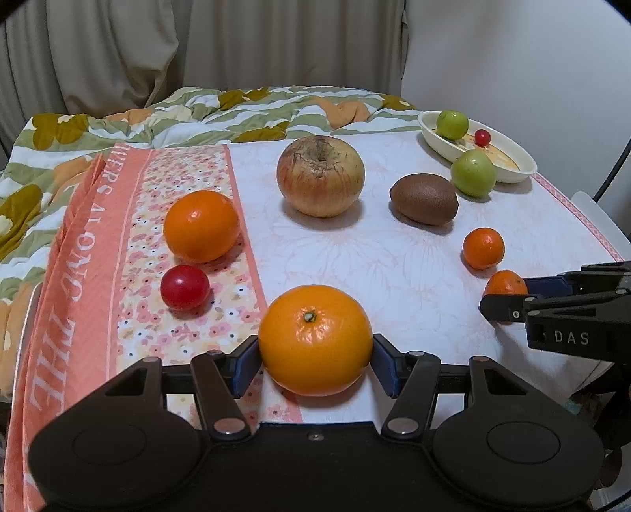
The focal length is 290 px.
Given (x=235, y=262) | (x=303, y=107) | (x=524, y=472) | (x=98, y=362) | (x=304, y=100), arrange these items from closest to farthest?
(x=524, y=472) → (x=98, y=362) → (x=235, y=262) → (x=303, y=107) → (x=304, y=100)

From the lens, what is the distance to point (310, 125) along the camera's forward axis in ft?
2.471

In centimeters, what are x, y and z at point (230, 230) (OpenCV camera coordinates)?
(-6.2, -3.1, 20.4)

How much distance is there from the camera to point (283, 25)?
3.265 feet

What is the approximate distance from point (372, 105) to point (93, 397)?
117.6 cm

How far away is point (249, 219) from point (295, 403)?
159 millimetres

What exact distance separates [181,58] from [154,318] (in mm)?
1355

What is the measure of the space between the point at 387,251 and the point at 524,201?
0.252 metres

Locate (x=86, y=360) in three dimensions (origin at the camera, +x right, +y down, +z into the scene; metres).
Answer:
(-0.156, 0.058, 0.149)

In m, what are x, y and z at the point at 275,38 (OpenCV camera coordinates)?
(-0.191, -1.115, 1.041)

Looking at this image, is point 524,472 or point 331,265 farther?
point 331,265

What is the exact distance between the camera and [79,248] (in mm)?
208

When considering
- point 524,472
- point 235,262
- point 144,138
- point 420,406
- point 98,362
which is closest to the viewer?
point 524,472

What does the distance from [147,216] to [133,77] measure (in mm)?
1199

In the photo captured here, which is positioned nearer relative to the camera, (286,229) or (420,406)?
(420,406)

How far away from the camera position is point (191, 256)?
7.63 inches

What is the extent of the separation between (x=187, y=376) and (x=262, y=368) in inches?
2.81

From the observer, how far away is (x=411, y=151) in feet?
1.184

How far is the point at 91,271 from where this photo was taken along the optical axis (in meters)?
0.198

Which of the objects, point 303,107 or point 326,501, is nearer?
point 326,501

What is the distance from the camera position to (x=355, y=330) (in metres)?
0.131

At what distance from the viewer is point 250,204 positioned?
0.855 ft

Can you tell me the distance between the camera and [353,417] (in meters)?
0.147
